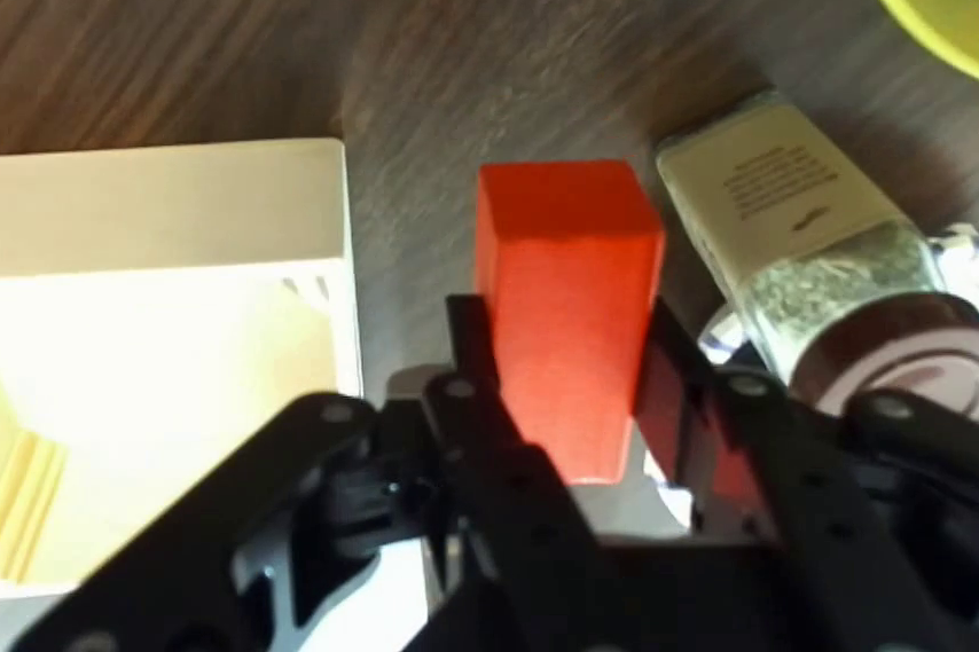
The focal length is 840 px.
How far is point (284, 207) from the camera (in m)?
0.22
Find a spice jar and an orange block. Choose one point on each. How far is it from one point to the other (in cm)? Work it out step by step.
Spice jar: pixel (814, 227), depth ≈ 20.7 cm
Orange block: pixel (569, 284), depth ≈ 14.4 cm
Difference across the image ≈ 7.3 cm
Depth difference = 20.7 - 14.4 = 6.3 cm
Distance = √(difference across the image² + depth difference²) = √(7.3² + 6.3²) = 9.6 cm
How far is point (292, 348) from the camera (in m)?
0.30
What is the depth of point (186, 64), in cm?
23.5
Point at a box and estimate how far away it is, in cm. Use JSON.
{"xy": [126, 210], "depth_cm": 22.3}
